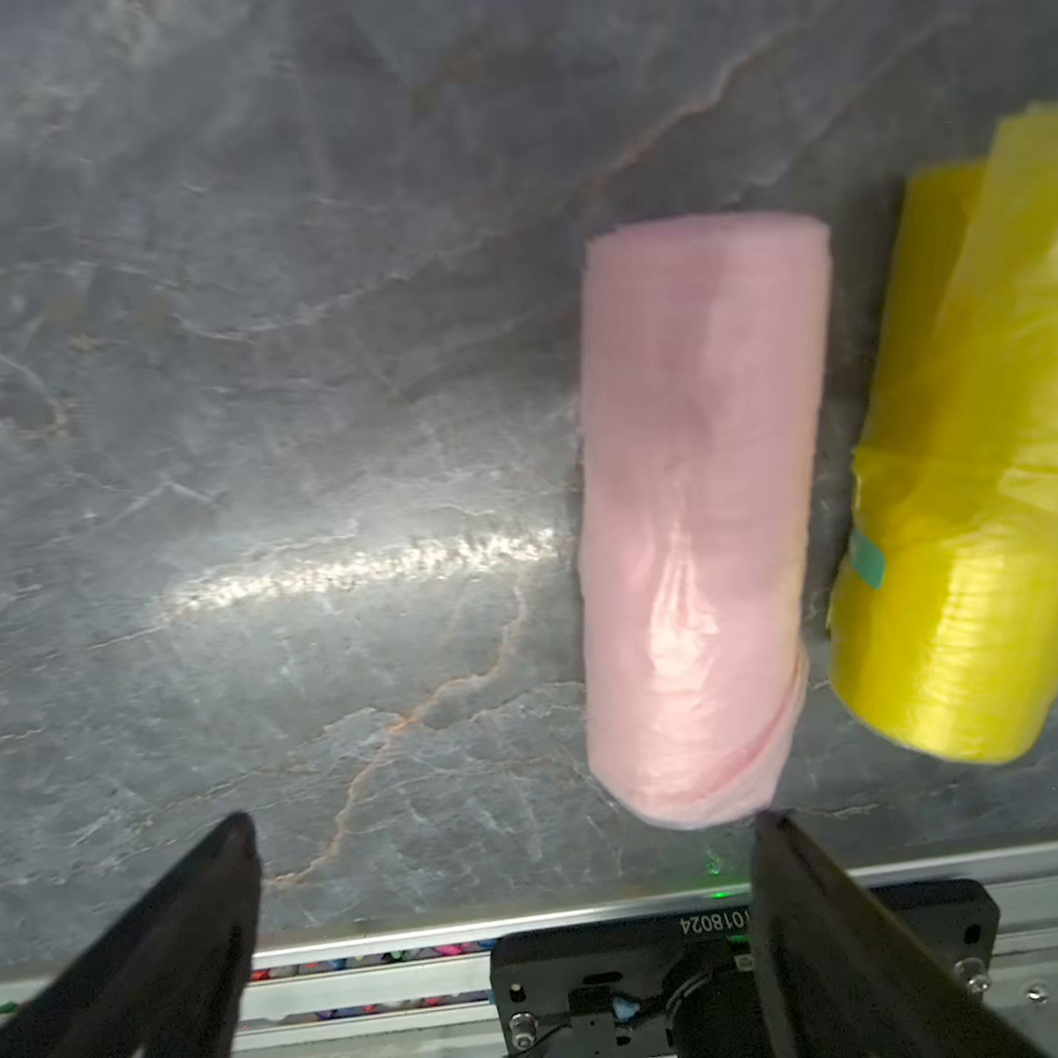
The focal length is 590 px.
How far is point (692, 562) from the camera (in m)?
0.13
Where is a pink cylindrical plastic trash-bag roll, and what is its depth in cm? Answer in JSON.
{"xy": [703, 292], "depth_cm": 11.0}
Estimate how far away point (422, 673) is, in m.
0.19
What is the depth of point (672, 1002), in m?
0.23
